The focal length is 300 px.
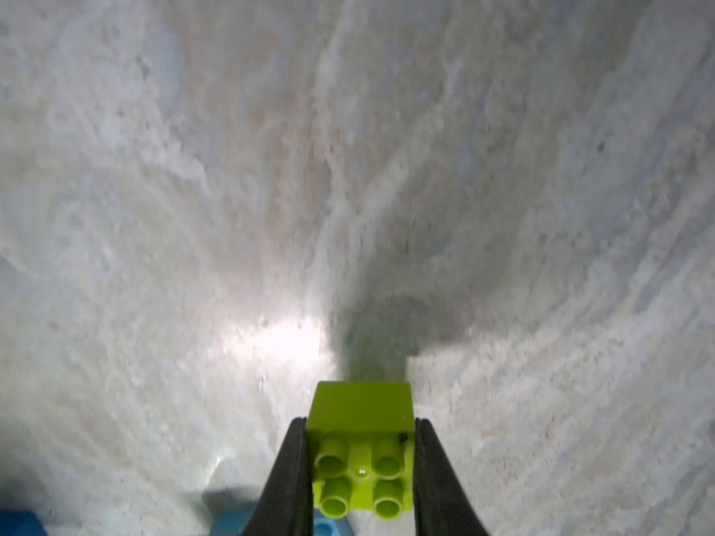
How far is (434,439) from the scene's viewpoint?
3.07 inches

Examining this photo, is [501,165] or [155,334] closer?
[501,165]

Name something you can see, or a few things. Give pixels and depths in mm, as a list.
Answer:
- square lime brick (360, 445): 83 mm

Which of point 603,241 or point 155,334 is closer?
point 603,241

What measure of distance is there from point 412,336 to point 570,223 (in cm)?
6.2

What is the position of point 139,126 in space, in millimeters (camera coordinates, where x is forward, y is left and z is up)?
(93, 66, 40)

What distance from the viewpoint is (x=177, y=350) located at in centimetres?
12.3

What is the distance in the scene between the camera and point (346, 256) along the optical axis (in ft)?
0.336

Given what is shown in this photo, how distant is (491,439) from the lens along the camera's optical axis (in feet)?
0.414

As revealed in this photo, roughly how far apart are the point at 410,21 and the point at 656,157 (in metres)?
0.079

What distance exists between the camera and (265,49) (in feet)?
0.272

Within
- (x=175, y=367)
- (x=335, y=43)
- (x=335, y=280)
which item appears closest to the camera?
(x=335, y=43)

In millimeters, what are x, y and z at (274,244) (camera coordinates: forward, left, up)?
(103, 28, 8)

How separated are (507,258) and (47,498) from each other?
24.9cm

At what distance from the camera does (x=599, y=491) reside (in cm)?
13.2

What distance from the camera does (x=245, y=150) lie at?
0.093 metres

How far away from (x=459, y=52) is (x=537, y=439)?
0.137 m

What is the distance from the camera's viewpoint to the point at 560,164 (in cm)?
8.6
